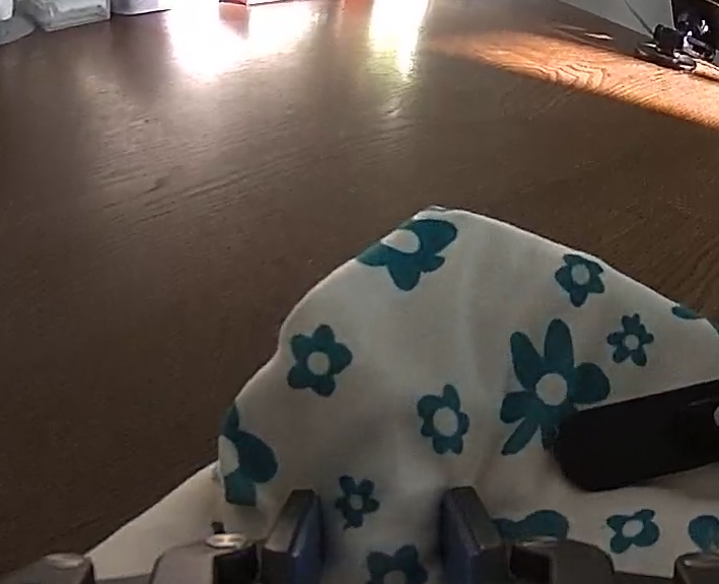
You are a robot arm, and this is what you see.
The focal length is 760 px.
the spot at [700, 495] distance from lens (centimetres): 15.0
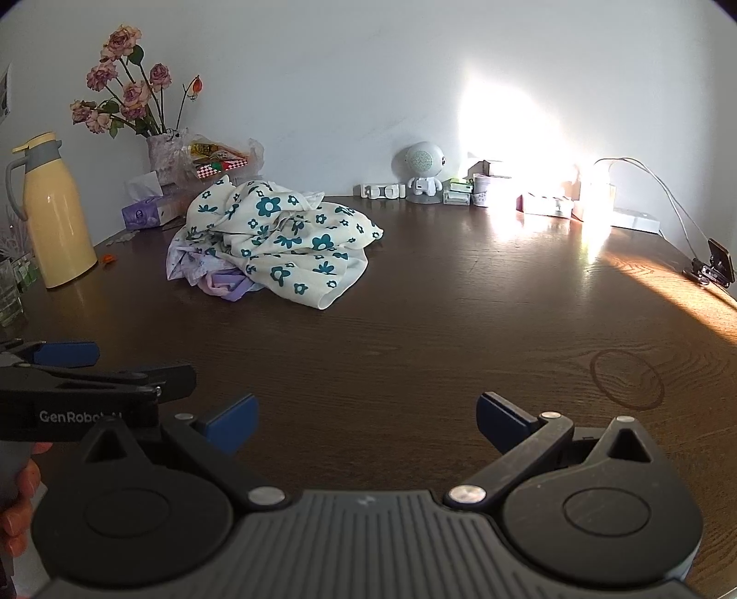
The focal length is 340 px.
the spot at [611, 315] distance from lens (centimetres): 30.8
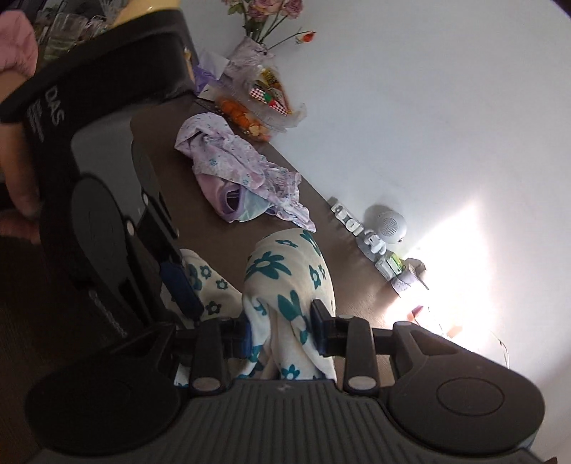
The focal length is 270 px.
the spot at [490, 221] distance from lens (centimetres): 54.4
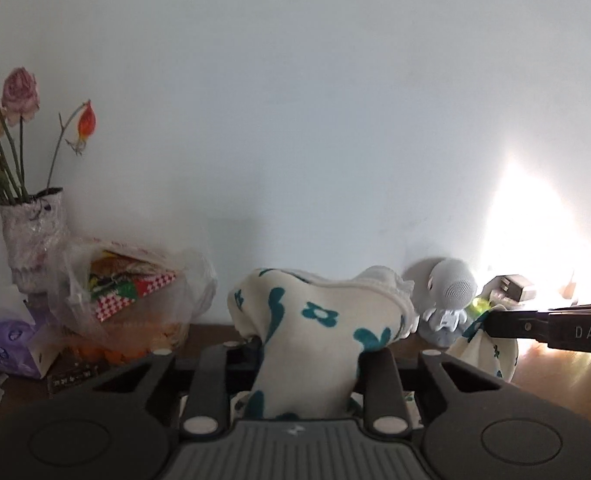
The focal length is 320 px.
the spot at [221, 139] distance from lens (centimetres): 42.9
